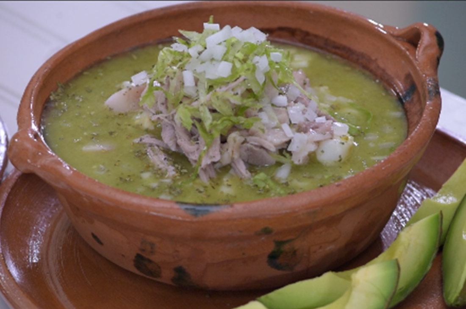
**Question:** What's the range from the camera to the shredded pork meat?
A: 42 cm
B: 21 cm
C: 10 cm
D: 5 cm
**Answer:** A

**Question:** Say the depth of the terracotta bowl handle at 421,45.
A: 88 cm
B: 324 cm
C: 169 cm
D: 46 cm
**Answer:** D

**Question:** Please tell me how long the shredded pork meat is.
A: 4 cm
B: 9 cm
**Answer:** B

